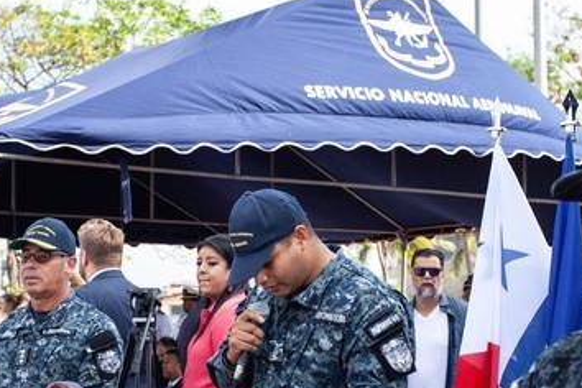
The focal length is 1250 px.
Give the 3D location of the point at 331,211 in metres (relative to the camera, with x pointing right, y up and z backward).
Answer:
(0.36, -0.15, -11.12)

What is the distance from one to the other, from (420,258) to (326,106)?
1.40 metres

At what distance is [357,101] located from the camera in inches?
321

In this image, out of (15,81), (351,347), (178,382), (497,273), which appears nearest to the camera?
(351,347)

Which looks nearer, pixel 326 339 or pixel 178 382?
pixel 326 339

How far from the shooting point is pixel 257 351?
3.81 meters

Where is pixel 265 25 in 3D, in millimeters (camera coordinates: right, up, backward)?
(-176, 1159, -8683)

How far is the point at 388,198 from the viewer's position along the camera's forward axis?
10911 millimetres

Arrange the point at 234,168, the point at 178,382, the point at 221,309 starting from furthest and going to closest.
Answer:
the point at 234,168, the point at 178,382, the point at 221,309

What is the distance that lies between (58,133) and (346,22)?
8.06ft

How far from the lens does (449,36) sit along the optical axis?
9126mm

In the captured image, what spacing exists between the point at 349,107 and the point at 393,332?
4.58 metres

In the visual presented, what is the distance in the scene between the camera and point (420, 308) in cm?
714

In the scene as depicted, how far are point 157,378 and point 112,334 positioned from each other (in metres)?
0.80

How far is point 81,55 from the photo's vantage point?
24.5 m

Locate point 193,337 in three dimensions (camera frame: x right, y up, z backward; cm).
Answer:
(-49, -72, -626)

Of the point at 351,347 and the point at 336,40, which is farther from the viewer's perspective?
the point at 336,40

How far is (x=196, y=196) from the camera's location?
36.2ft

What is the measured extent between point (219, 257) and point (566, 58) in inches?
969

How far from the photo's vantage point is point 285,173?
408 inches

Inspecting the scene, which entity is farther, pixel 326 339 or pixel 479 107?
pixel 479 107

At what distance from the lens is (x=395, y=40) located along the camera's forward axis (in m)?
8.86

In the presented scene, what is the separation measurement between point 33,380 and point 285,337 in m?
1.43
